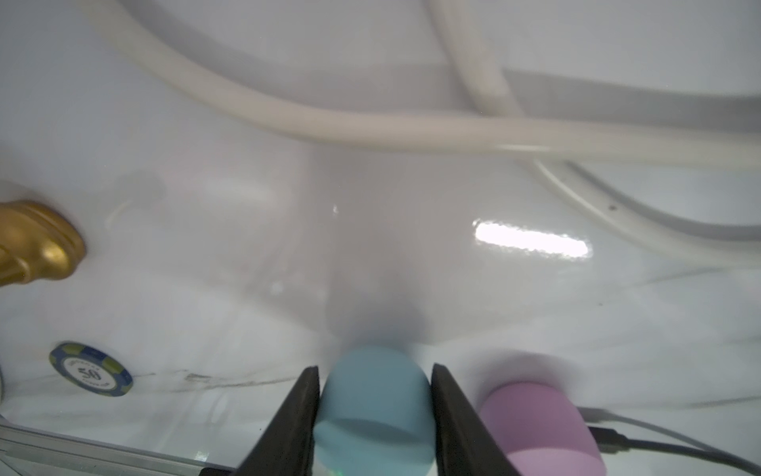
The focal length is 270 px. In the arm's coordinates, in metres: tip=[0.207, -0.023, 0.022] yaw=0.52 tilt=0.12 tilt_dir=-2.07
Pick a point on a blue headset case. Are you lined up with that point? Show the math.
Blue headset case: pixel (373, 412)
Going straight down, the gripper lands at: (380, 345)
Gap right in the picture ≈ 0.001 m
Gap up in the picture ≈ 0.013 m (measured parallel to the ground, though from here the point appears below the landing spot)
Picture right, in the arm's axes = (cos(yaw), sin(yaw)) = (cos(0.52), sin(0.52)) = (0.868, 0.497)
Picture up, in the arm's axes = (-sin(yaw), cos(yaw)) = (-0.497, 0.868)
Move = gap right × picture right + gap up × picture up = 0.001 × (0.868, 0.497) + 0.013 × (-0.497, 0.868) = (-0.006, 0.012) m
Goal = tip + move = (0.207, -0.023) + (-0.006, 0.012) = (0.201, -0.011) m
Length of the move = √((-0.006)² + 0.012²) = 0.013 m
Lined up (within 0.02 m)? 0.013 < 0.02, so yes
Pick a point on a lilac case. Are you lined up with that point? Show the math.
Lilac case: pixel (536, 428)
Going straight down, the gripper lands at: (380, 345)
Gap right in the picture ≈ 0.056 m
Gap up in the picture ≈ -0.010 m
Picture right, in the arm's axes = (cos(yaw), sin(yaw)) = (cos(0.52), sin(0.52)) = (0.868, 0.497)
Picture up, in the arm's axes = (-sin(yaw), cos(yaw)) = (-0.497, 0.868)
Move = gap right × picture right + gap up × picture up = 0.056 × (0.868, 0.497) + (-0.010) × (-0.497, 0.868) = (0.054, 0.019) m
Goal = tip + move = (0.207, -0.023) + (0.054, 0.019) = (0.261, -0.004) m
Length of the move = √(0.054² + 0.019²) = 0.057 m
Lined up (within 0.02 m)? 0.057 ≥ 0.02, so no
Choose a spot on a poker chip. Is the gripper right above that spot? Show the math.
Poker chip: pixel (91, 368)
Going straight down, the gripper lands at: (380, 345)
Gap right in the picture ≈ -0.154 m
Gap up in the picture ≈ -0.038 m
Picture right, in the arm's axes = (cos(yaw), sin(yaw)) = (cos(0.52), sin(0.52)) = (0.868, 0.497)
Picture up, in the arm's axes = (-sin(yaw), cos(yaw)) = (-0.497, 0.868)
Move = gap right × picture right + gap up × picture up = -0.154 × (0.868, 0.497) + (-0.038) × (-0.497, 0.868) = (-0.115, -0.110) m
Goal = tip + move = (0.207, -0.023) + (-0.115, -0.110) = (0.092, -0.133) m
Length of the move = √((-0.115)² + (-0.110)²) = 0.159 m
Lined up (within 0.02 m)? 0.159 ≥ 0.02, so no
